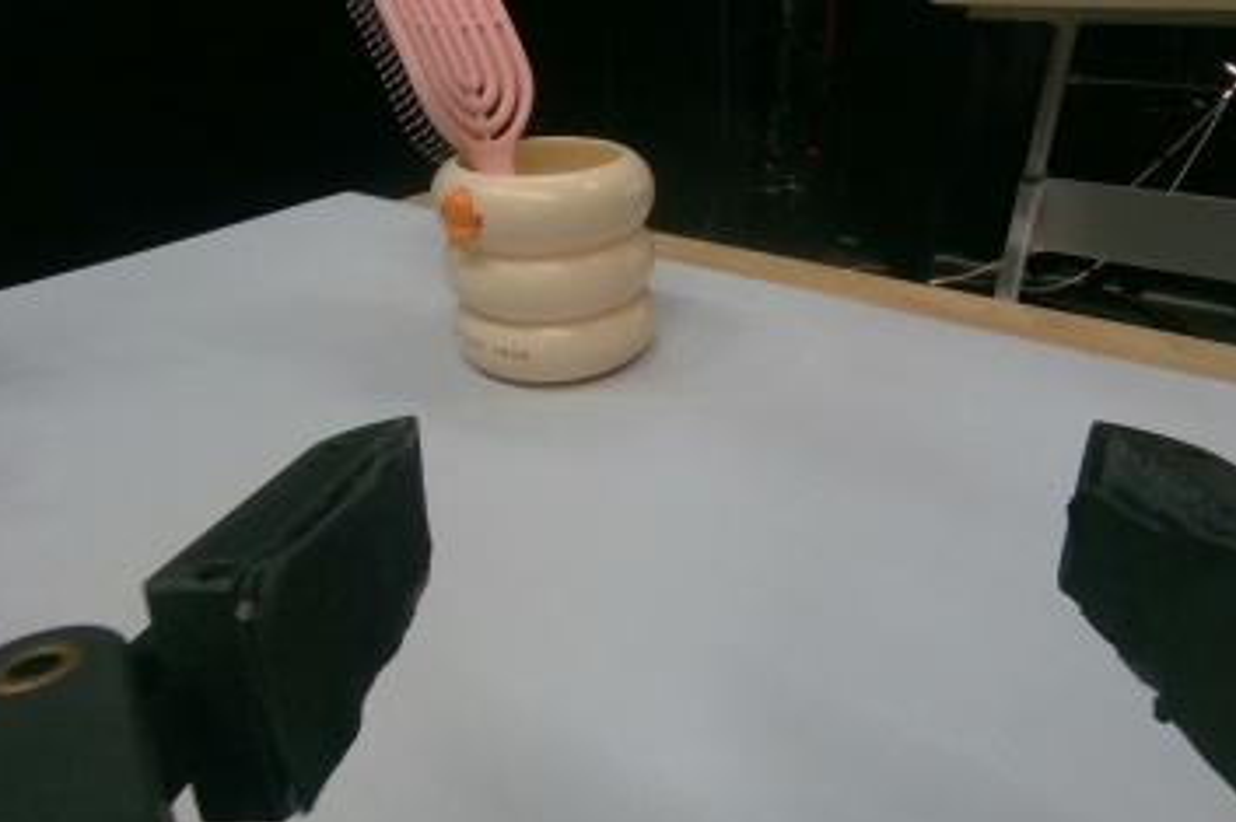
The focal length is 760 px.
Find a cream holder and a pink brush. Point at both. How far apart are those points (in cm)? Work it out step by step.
Cream holder: at (547, 267), depth ≈ 33.4 cm
Pink brush: at (453, 43), depth ≈ 33.8 cm
Offset in the image plane ≈ 11.0 cm
Depth offset = 33.8 − 33.4 = 0.4 cm
Straight-line distance = √(offset in the image plane² + depth offset²) = √(11.0² + 0.4²) = 11.0 cm
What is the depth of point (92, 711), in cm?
5.3
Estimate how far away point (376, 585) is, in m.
0.08
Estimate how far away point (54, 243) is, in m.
0.76
